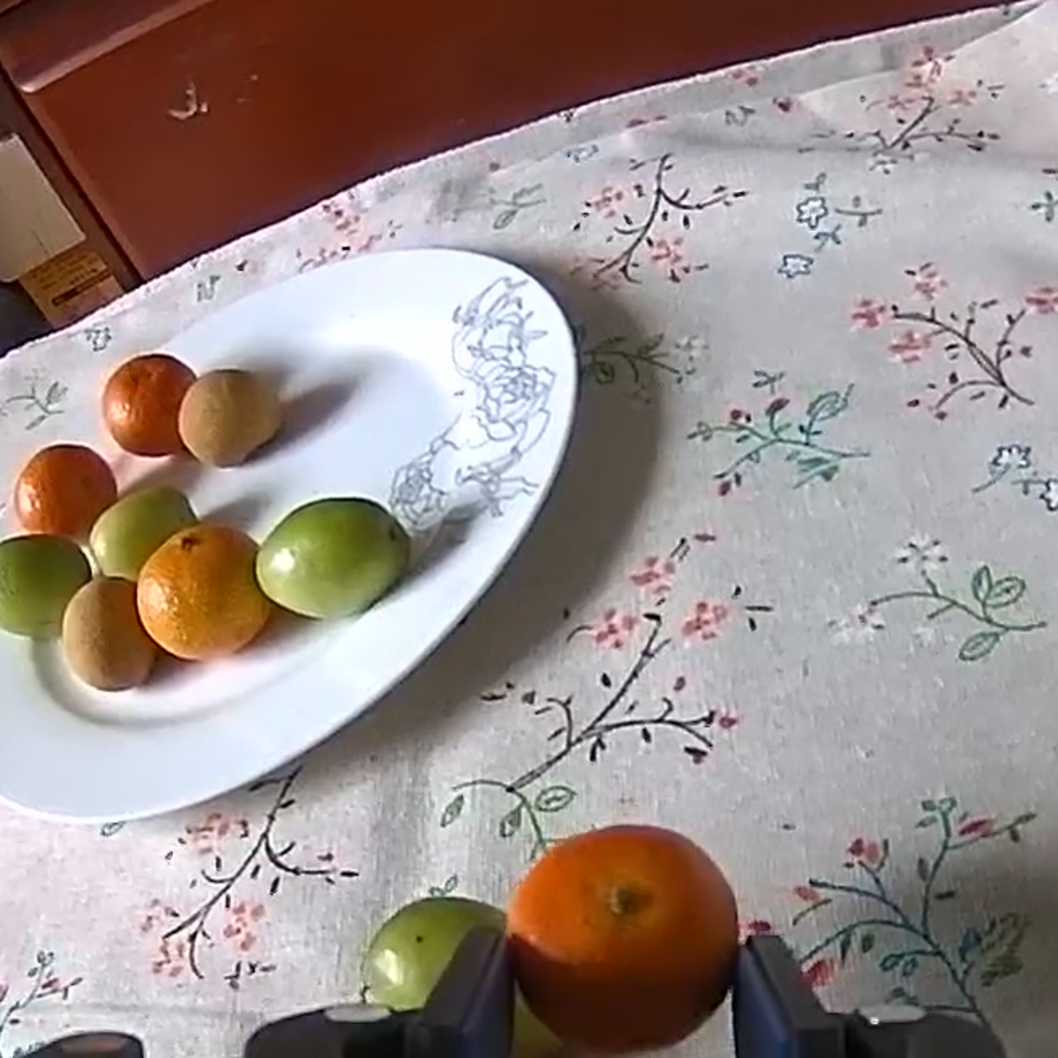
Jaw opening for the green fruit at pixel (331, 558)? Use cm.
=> 3.4 cm
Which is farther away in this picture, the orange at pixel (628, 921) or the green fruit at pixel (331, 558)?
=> the green fruit
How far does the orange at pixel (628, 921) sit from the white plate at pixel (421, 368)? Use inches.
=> 9.4 in
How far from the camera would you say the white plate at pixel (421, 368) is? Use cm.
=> 33.8 cm
